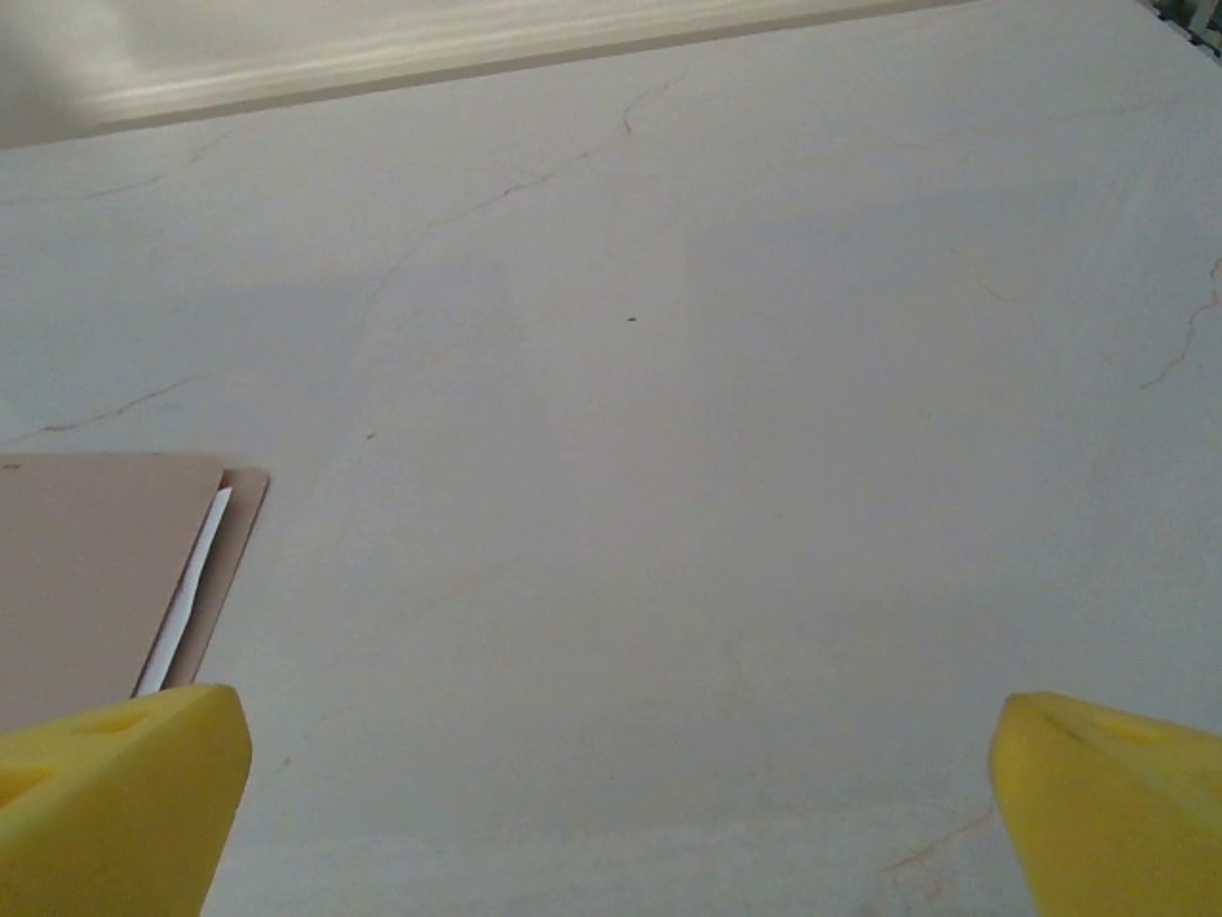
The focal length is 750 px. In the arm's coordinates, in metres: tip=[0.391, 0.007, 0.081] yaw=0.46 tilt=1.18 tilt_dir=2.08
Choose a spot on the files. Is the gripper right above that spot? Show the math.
Files: pixel (184, 608)
Where the gripper would land: (659, 864)
Gap right in the picture ≈ -0.124 m
Gap up in the picture ≈ 0.061 m
Picture right, in the arm's axes = (cos(yaw), sin(yaw)) = (cos(0.46), sin(0.46)) = (0.896, 0.444)
Picture up, in the arm's axes = (-sin(yaw), cos(yaw)) = (-0.444, 0.896)
Move = gap right * picture right + gap up * picture up = -0.124 * (0.896, 0.444) + 0.061 * (-0.444, 0.896) = (-0.138, 0.000) m
Target = tip + move = (0.391, 0.007) + (-0.138, 0.000) = (0.253, 0.007) m
Distance to move = sqrt((-0.138)^2 + 0.000^2) = 0.138 m
Lined up (within 0.02 m)? 0.138 >= 0.02, so no
